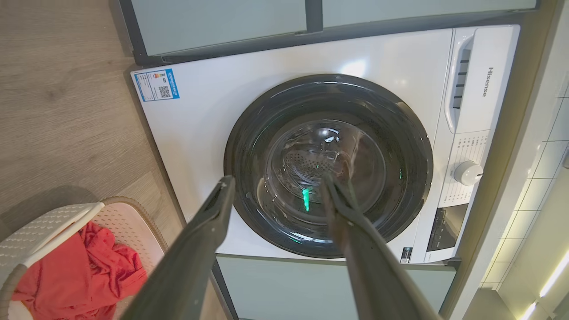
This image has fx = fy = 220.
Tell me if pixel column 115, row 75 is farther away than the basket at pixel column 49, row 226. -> Yep.
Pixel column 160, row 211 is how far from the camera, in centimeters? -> 63.9 centimeters.
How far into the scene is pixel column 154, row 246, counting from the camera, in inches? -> 17.5 inches.
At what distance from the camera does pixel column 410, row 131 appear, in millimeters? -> 430 millimeters.
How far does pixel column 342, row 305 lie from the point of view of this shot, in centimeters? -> 77.2 centimeters.
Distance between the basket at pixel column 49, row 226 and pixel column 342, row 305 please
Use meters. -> 0.851 meters.
